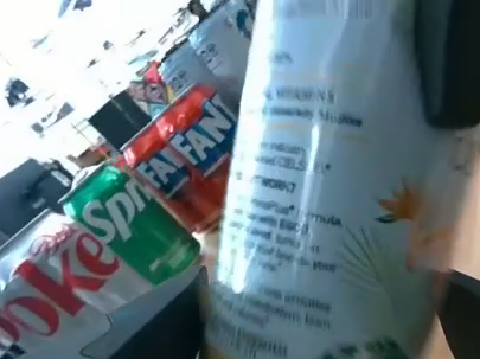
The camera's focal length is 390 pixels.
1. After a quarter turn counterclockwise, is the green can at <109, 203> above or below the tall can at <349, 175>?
below
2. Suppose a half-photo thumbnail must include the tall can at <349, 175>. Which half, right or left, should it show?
right
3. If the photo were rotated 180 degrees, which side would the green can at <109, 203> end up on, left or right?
right
